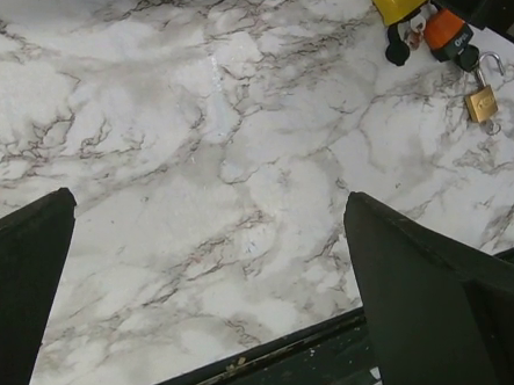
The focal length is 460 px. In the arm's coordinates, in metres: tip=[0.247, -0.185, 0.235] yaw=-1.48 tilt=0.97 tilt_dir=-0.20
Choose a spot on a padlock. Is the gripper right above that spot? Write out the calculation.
Padlock: at (396, 0)
Going straight down, the gripper lands at: (110, 180)
Offset right in the image ≈ 0.257 m
Offset up in the image ≈ 0.167 m
Image right, in the arm's axes = (cos(yaw), sin(yaw)) = (cos(-1.48), sin(-1.48)) = (0.091, -0.996)
Image up, in the arm's axes = (-sin(yaw), cos(yaw)) = (0.996, 0.091)
Move = offset right × image right + offset up × image up = 0.257 × (0.091, -0.996) + 0.167 × (0.996, 0.091) = (0.190, -0.241) m
Target = tip + move = (0.247, -0.185) + (0.190, -0.241) = (0.437, -0.426) m
Distance to move = √(0.190² + (-0.241)²) = 0.307 m
Lined up (within 0.02 m)? 0.307 ≥ 0.02, so no
